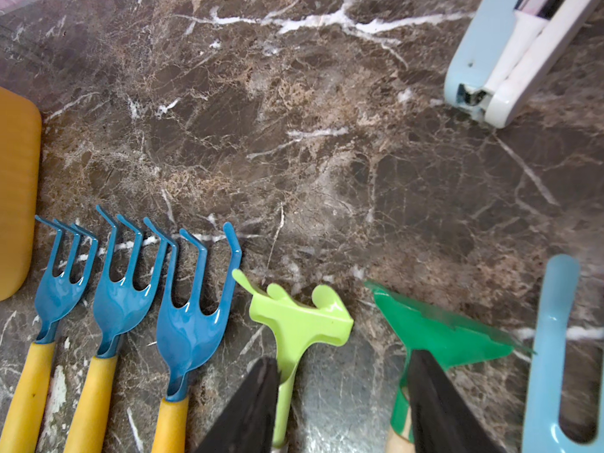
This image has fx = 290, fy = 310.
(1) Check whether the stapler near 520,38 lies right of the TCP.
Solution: yes
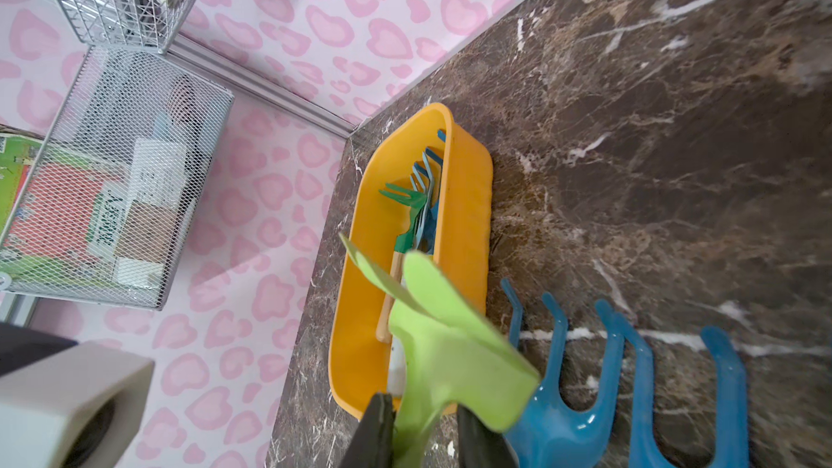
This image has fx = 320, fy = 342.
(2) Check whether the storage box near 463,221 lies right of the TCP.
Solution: yes
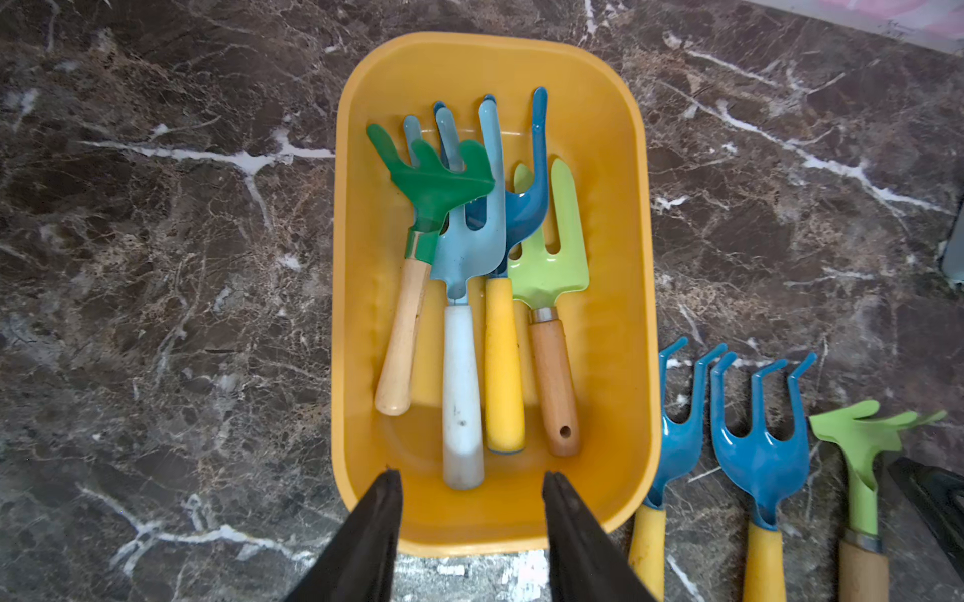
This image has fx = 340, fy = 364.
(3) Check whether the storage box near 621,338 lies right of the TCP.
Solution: yes
